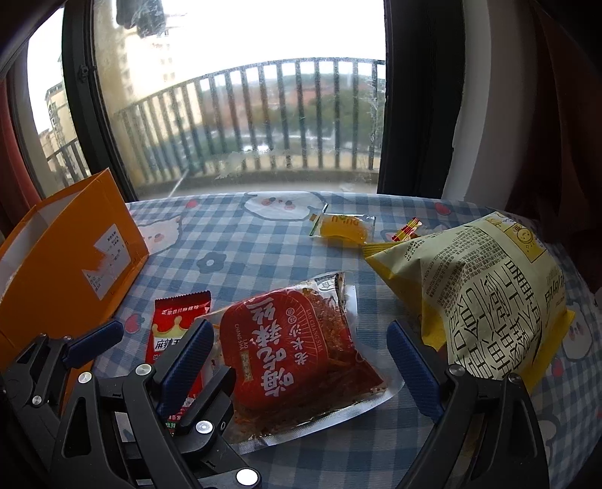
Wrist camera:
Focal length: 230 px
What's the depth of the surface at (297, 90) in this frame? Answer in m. about 0.373 m
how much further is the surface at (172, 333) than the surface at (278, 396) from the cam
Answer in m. about 0.047 m
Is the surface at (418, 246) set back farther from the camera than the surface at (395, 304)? nope
